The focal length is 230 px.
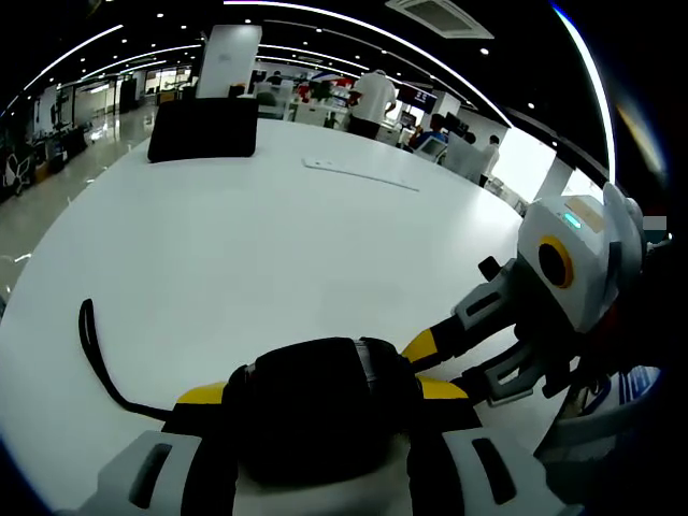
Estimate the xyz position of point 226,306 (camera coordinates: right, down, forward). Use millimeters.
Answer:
(-82, 27, 164)

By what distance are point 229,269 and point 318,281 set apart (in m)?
0.082

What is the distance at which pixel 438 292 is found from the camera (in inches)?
9.57

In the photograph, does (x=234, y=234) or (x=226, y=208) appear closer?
(x=234, y=234)

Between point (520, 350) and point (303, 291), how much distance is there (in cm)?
17.4

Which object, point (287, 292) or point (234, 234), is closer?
point (287, 292)

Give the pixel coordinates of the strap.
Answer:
(91, 344)

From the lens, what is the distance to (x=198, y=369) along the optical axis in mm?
124

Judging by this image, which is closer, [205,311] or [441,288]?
[205,311]

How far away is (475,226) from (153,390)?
24.38 inches

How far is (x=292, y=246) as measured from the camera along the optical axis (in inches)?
9.12

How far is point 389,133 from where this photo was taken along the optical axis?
3.469 metres

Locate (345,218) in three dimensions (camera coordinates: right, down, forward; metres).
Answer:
(0.019, -0.072, 0.299)

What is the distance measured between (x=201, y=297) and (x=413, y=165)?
0.784 metres

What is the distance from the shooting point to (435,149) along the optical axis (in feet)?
7.363

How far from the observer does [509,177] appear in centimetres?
407.0

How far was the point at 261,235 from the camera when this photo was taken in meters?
0.231

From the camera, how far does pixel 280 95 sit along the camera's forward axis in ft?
7.797
